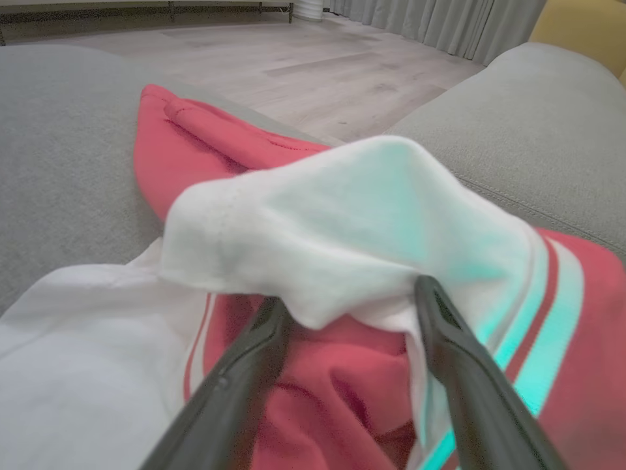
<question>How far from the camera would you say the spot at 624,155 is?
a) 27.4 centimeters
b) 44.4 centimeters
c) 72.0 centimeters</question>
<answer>b) 44.4 centimeters</answer>
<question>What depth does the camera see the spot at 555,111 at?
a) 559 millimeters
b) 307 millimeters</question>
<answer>a) 559 millimeters</answer>
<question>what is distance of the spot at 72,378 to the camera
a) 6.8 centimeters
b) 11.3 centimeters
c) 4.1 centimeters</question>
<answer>b) 11.3 centimeters</answer>
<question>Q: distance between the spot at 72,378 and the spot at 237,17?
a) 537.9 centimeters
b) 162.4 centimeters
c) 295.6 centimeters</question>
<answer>c) 295.6 centimeters</answer>
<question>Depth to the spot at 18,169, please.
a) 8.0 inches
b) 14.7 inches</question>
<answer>a) 8.0 inches</answer>
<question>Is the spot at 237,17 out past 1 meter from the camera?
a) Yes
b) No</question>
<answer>a) Yes</answer>
